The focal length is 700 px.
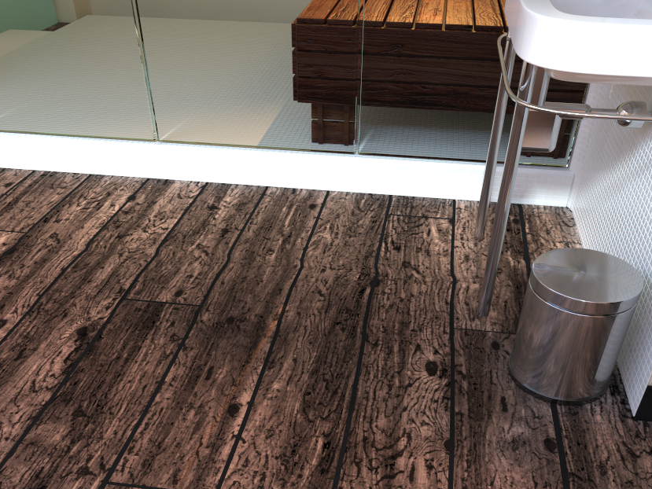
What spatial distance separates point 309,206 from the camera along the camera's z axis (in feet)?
7.50

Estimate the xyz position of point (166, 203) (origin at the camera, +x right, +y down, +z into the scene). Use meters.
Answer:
(-0.52, -0.13, 2.30)

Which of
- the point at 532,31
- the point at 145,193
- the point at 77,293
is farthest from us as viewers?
the point at 145,193

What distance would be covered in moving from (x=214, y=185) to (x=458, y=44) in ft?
3.06

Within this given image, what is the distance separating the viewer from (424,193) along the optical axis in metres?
2.34

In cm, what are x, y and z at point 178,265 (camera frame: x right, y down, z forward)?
(-42, 6, 196)

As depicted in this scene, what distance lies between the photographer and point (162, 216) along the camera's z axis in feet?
7.28

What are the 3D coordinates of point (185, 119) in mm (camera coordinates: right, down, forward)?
(-470, -418, 2357)

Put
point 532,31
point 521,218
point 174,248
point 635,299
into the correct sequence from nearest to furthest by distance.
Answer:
point 532,31, point 635,299, point 174,248, point 521,218

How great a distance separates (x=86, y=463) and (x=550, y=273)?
99cm

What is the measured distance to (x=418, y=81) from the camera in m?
2.17

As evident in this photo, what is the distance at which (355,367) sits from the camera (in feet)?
5.19

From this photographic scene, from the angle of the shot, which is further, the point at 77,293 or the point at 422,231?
the point at 422,231

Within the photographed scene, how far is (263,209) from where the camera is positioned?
2.27 meters

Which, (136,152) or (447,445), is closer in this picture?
(447,445)

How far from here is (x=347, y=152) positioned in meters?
2.33

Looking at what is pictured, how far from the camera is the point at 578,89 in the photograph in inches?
82.8

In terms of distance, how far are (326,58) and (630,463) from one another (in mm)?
1430

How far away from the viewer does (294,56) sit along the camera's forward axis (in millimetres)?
2187

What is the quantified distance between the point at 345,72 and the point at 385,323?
87 cm

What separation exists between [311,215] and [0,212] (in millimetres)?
992

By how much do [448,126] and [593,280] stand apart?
3.19ft
